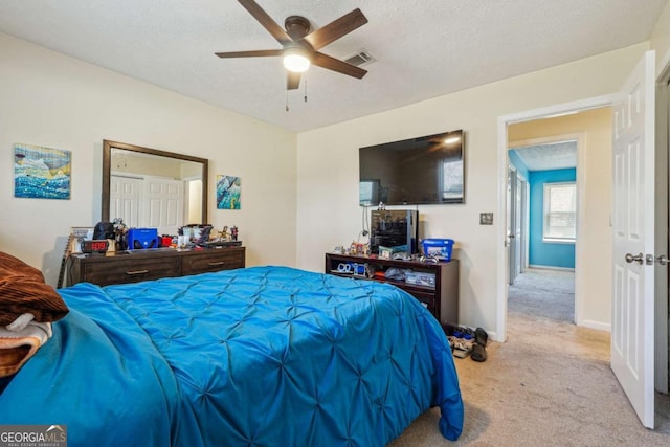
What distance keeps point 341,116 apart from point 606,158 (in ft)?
9.78

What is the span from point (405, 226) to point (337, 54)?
1.79 m

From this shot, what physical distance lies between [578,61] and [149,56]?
3583 mm

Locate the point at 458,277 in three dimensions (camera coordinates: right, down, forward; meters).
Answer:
(1.27, 0.56, 3.15)

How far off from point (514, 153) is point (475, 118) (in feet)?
9.43

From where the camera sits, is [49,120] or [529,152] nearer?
[49,120]

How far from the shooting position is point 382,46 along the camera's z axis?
237cm

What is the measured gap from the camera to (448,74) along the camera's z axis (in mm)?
2816

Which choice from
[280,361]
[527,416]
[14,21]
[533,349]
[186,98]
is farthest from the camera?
[186,98]

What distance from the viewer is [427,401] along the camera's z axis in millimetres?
1667

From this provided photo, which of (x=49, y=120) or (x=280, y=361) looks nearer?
(x=280, y=361)

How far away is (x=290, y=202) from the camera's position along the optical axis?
4.54m

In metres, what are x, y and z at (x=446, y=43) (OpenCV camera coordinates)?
(0.84, -1.36, 2.32)

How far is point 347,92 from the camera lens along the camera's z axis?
3.19 metres

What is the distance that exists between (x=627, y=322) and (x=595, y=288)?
61.7 inches

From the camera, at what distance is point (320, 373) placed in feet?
3.80

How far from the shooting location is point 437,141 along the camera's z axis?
10.8 ft

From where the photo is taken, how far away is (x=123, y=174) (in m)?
2.87

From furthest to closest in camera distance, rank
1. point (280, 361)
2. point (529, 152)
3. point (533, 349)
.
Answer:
point (529, 152) → point (533, 349) → point (280, 361)

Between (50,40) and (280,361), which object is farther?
(50,40)

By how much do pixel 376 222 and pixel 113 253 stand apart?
257 centimetres

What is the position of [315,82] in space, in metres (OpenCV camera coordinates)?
(-0.19, -1.37, 2.96)

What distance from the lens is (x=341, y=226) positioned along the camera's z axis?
4164mm
